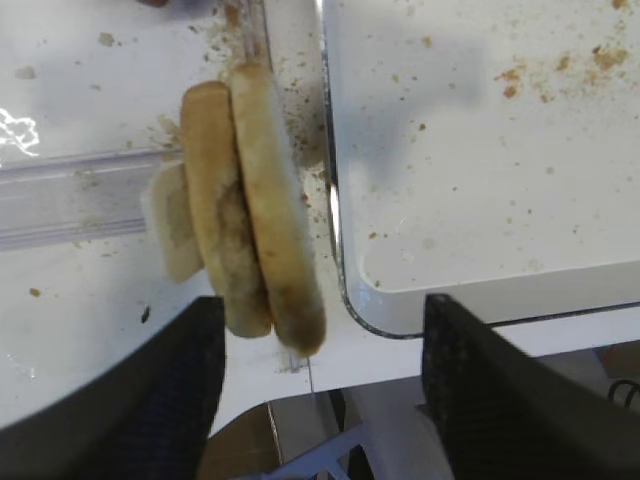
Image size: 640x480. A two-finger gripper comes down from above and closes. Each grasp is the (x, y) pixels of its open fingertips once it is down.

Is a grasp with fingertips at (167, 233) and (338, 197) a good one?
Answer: Yes

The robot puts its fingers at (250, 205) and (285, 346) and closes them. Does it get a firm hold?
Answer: No

